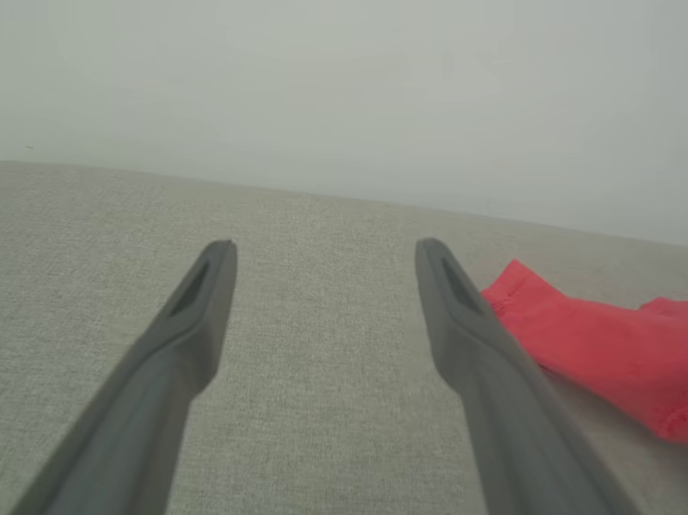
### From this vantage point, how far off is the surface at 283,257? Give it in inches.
14

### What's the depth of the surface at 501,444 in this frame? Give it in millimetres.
66

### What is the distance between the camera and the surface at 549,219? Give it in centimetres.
68

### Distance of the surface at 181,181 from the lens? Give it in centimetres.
44

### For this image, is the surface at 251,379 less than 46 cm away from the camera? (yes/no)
Yes

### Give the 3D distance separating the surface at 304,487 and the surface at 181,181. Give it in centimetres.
33

